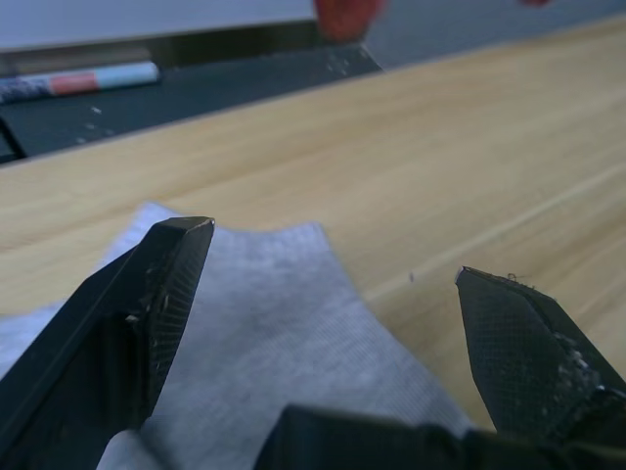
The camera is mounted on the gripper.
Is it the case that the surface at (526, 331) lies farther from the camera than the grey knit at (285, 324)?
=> Nope.
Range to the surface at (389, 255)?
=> 16.5cm.
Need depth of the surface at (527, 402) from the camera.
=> 7.2cm.
